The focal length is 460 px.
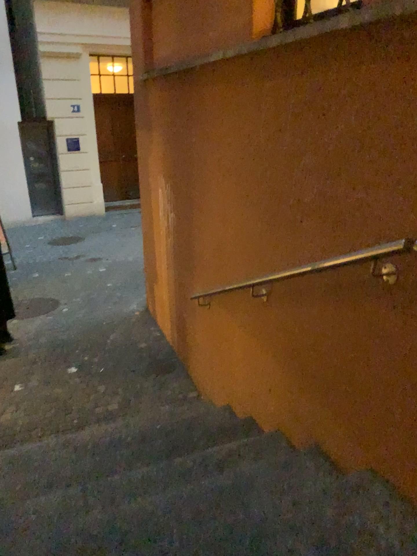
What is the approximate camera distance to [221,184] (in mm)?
2770

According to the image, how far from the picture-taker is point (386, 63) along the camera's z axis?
140 centimetres

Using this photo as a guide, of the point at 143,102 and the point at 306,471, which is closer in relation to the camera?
the point at 306,471

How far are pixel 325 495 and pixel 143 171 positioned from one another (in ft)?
11.8

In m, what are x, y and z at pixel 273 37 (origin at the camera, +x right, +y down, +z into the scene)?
(0.28, -0.98, 1.92)

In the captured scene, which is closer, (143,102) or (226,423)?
(226,423)

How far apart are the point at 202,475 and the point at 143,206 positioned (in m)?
3.15

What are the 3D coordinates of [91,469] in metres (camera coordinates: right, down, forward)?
(-0.60, 1.03, 2.39)

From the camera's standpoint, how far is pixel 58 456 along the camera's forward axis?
8.84 ft

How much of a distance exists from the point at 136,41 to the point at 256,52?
8.74 ft

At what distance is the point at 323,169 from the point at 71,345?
3.54 meters

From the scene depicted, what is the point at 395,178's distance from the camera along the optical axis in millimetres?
1430

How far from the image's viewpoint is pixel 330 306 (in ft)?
6.08

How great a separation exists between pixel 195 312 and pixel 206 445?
4.00 feet

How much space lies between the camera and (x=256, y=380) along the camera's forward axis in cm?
263

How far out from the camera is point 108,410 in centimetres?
358

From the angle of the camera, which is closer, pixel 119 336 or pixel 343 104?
pixel 343 104

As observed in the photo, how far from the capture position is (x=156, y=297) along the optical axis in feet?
16.0

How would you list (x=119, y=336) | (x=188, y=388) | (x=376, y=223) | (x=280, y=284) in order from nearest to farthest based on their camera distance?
(x=376, y=223) → (x=280, y=284) → (x=188, y=388) → (x=119, y=336)

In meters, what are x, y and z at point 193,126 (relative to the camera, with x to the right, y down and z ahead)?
(-0.10, -0.99, 3.12)

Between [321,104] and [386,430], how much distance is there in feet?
3.97

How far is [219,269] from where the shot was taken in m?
2.98

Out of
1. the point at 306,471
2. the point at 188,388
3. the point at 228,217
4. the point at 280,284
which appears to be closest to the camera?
the point at 306,471
